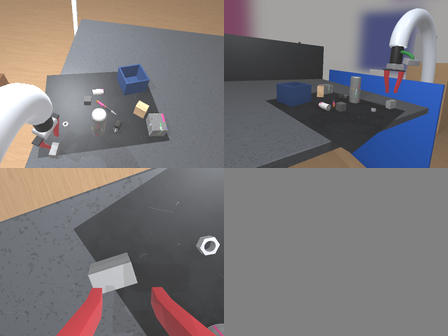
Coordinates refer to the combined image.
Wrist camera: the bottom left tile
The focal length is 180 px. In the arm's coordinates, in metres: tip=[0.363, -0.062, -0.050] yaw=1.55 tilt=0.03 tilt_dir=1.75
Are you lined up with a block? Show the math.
Block: at (112, 273)
Where the gripper would land: (122, 276)
Error right in the image ≈ -0.010 m
Error up in the image ≈ 0.004 m
Image right, in the arm's axes = (cos(yaw), sin(yaw)) = (cos(1.55), sin(1.55)) = (0.021, 1.000)
Image up, in the arm's axes = (-sin(yaw), cos(yaw)) = (-1.000, 0.021)
Move = error right × image right + error up × image up = -0.010 × (0.021, 1.000) + 0.004 × (-1.000, 0.021) = (-0.004, -0.010) m
New position = tip + move = (0.363, -0.062) + (-0.004, -0.010) = (0.359, -0.072) m
Length of the move = √((-0.004)² + (-0.010)²) = 0.011 m
Lined up (within 0.02 m)? 0.011 < 0.02, so yes
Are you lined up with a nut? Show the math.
Nut: at (212, 246)
Where the gripper would land: (122, 276)
Error right in the image ≈ 0.106 m
Error up in the image ≈ 0.020 m
Image right, in the arm's axes = (cos(yaw), sin(yaw)) = (cos(1.55), sin(1.55)) = (0.021, 1.000)
Image up, in the arm's axes = (-sin(yaw), cos(yaw)) = (-1.000, 0.021)
Move = error right × image right + error up × image up = 0.106 × (0.021, 1.000) + 0.020 × (-1.000, 0.021) = (-0.018, 0.106) m
New position = tip + move = (0.363, -0.062) + (-0.018, 0.106) = (0.345, 0.044) m
Length of the move = √((-0.018)² + 0.106²) = 0.108 m
Lined up (within 0.02 m)? 0.108 ≥ 0.02, so no
